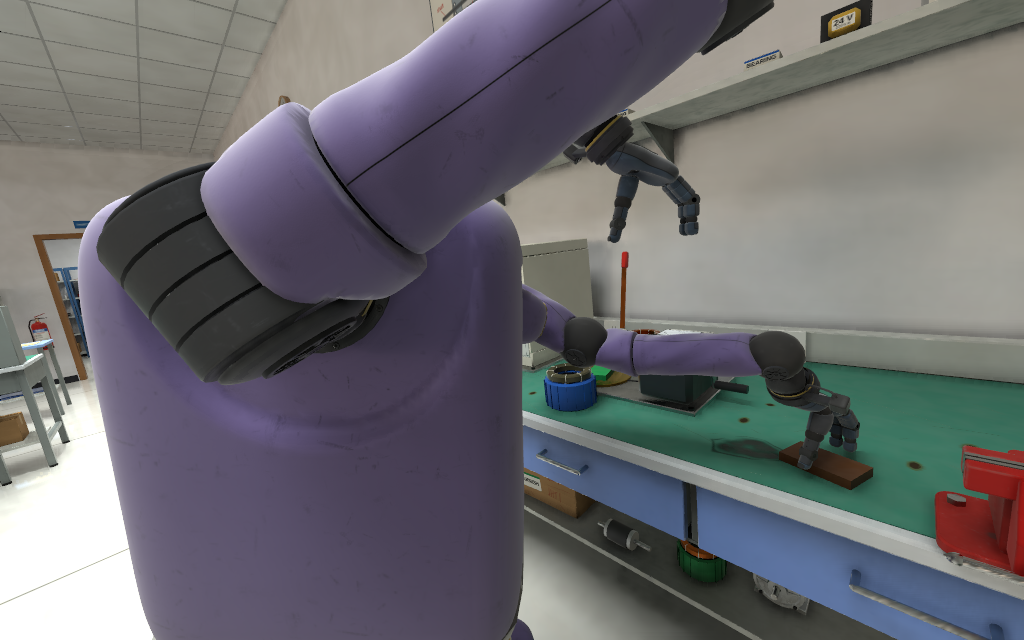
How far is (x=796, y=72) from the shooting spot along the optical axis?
87.3 cm

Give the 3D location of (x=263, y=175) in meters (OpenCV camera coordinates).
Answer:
(-0.106, -0.062, 0.164)

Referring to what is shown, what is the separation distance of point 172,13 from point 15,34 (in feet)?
4.392

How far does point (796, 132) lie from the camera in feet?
3.362

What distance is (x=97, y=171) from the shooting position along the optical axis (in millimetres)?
5757

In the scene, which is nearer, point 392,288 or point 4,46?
point 392,288

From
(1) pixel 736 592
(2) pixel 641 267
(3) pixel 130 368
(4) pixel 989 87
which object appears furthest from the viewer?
(2) pixel 641 267

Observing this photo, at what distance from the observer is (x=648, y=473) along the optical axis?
29.07 inches

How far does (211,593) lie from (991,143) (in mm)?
1469

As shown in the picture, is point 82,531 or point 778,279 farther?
point 82,531

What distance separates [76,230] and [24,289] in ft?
3.334

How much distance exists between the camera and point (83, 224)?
223.91 inches

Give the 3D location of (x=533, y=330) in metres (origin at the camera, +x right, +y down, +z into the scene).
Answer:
(0.027, 0.013, 0.476)

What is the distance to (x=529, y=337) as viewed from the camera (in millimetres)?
479

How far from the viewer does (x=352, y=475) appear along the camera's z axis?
11.57 inches

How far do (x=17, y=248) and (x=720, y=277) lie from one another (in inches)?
336.58

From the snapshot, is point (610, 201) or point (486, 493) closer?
point (486, 493)

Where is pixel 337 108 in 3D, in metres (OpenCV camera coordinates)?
(-0.079, -0.095, 0.173)

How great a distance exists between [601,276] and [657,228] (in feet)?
0.956

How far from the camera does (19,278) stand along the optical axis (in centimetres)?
530.8

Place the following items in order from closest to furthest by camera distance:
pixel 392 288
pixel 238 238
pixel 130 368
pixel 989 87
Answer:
pixel 238 238, pixel 392 288, pixel 130 368, pixel 989 87

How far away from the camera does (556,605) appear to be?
128.2cm

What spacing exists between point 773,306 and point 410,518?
1221 mm
